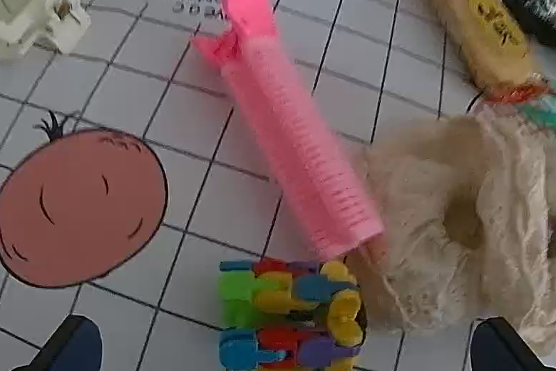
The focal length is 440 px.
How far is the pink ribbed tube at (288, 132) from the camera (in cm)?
15.3
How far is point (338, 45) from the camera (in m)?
0.198
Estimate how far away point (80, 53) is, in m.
0.175
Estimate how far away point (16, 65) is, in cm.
16.8
